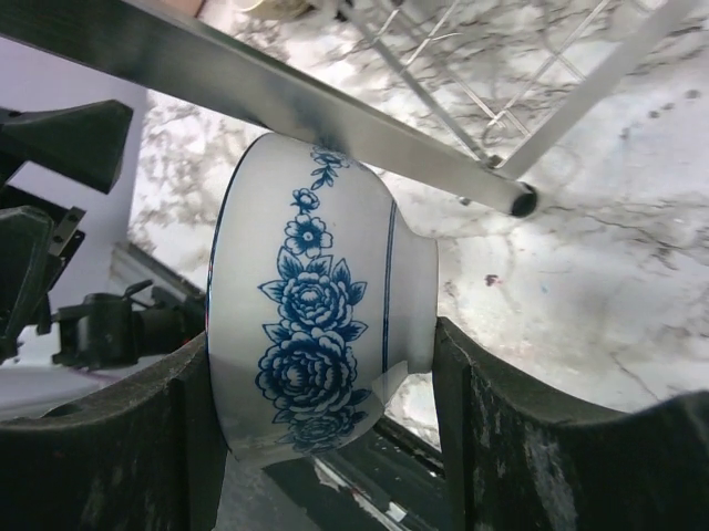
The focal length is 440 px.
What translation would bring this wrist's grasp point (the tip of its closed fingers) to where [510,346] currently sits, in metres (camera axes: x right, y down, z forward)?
(0.112, 0.035, 0.152)

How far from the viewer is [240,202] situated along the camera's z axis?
112mm

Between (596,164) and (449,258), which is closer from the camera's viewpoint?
(596,164)

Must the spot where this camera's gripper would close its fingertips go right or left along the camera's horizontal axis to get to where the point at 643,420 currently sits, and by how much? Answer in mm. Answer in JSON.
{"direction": "right", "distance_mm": 33}

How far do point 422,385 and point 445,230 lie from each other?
11.9 centimetres

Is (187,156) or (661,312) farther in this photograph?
(187,156)

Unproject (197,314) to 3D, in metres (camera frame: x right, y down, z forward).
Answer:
(-0.209, 0.060, 0.566)

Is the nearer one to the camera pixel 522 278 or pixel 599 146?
pixel 599 146

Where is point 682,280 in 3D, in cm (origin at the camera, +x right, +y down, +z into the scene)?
(17.9, 0.6, 23.6)

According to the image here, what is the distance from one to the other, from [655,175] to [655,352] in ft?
0.33

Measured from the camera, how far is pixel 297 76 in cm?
13.5

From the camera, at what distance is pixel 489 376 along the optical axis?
92mm

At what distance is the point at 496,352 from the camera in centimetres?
30.6

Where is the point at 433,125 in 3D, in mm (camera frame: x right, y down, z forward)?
(60, -114, 344)

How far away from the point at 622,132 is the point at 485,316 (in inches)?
5.71

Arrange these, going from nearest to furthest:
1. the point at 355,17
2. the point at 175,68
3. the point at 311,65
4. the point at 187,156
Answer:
the point at 175,68
the point at 355,17
the point at 311,65
the point at 187,156

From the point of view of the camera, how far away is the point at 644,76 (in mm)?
249

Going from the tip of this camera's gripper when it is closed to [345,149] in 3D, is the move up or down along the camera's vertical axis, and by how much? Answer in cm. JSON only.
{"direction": "up", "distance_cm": 6.5}

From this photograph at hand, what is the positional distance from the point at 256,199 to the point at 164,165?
2.054 feet

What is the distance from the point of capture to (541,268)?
28.7 centimetres

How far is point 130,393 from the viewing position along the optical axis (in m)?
0.08

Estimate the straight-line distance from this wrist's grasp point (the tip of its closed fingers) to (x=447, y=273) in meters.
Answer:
0.20

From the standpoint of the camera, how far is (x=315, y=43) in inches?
17.26

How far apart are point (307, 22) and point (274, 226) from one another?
416 mm

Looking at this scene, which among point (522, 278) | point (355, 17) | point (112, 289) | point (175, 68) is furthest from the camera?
point (112, 289)

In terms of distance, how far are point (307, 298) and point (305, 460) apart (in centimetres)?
3.8

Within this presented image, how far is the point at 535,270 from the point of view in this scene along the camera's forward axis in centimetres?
29.0
